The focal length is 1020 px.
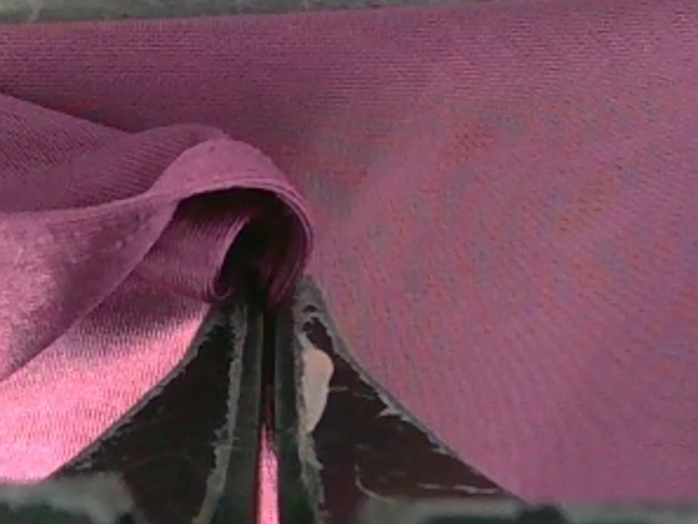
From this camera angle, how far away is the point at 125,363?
0.154 m

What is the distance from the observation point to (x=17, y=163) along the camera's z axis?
13.9 cm

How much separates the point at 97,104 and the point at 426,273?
64mm

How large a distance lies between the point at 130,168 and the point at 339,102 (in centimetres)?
3.4

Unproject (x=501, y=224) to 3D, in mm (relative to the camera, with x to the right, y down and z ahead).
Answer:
(26, -7, 174)

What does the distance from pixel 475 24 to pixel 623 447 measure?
0.101m

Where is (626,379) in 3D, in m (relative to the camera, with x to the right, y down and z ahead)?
(0.053, 0.022, 0.202)

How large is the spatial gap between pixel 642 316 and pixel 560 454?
0.033 m

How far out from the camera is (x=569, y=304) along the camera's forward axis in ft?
0.618

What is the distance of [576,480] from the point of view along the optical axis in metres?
0.213

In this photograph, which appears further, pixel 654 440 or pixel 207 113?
pixel 654 440

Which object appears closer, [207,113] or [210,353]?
[210,353]

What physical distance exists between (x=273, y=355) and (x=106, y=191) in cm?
4.0

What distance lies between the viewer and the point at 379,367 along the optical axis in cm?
18.2

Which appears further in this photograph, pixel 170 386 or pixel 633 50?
pixel 633 50

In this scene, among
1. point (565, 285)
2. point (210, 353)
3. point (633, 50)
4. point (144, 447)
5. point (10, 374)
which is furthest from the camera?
point (565, 285)

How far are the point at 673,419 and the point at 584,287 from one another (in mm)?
43

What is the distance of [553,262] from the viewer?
18.2 cm

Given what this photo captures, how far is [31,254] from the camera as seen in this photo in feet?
0.417

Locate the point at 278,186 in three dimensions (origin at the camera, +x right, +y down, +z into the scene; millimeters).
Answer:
(-10, -10, 136)

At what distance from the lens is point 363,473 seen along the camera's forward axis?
0.270ft

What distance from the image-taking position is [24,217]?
0.125 meters

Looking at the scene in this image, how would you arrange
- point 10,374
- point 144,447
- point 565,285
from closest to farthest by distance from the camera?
point 144,447
point 10,374
point 565,285
